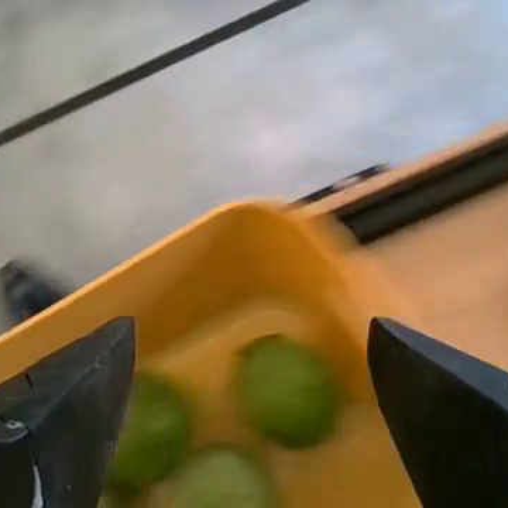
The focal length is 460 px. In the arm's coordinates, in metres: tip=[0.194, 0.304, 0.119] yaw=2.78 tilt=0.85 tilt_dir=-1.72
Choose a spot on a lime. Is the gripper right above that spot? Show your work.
Lime: pixel (285, 387)
Where the gripper would land: (289, 406)
Error right in the picture ≈ -0.001 m
Error up in the picture ≈ 0.008 m
Picture right, in the arm's axes = (cos(yaw), sin(yaw)) = (cos(2.78), sin(2.78)) = (-0.935, 0.354)
Picture up, in the arm's axes = (-sin(yaw), cos(yaw)) = (-0.354, -0.935)
Move = error right × picture right + error up × picture up = -0.001 × (-0.935, 0.354) + 0.008 × (-0.354, -0.935) = (-0.002, -0.008) m
Target = tip + move = (0.194, 0.304) + (-0.002, -0.008) = (0.192, 0.296) m
Distance to move = √((-0.002)² + (-0.008)²) = 0.008 m
Lined up (within 0.02 m)? 0.008 < 0.02, so yes
